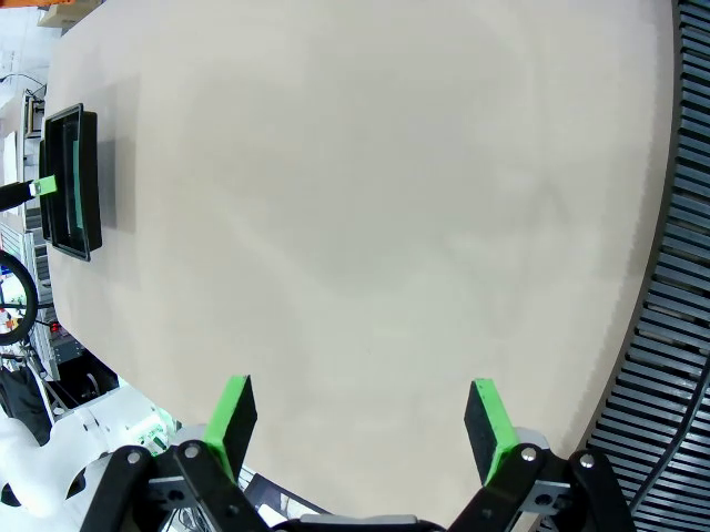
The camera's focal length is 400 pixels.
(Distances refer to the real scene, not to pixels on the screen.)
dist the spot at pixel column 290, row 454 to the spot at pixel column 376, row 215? Roughly 258 millimeters.
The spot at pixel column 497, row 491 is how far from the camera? The camera is 75 millimeters from the spot at pixel column 497, row 491.
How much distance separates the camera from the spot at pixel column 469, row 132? 226 millimeters.
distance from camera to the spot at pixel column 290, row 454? 371 millimeters or so.
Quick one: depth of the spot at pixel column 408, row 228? About 260 millimeters from the camera.
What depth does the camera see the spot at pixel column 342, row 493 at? 348 millimeters from the camera.
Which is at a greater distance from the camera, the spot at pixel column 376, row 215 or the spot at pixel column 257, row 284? The farther one is the spot at pixel column 257, row 284.
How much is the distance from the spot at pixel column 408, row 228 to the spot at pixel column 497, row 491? Looks like 201 millimeters.
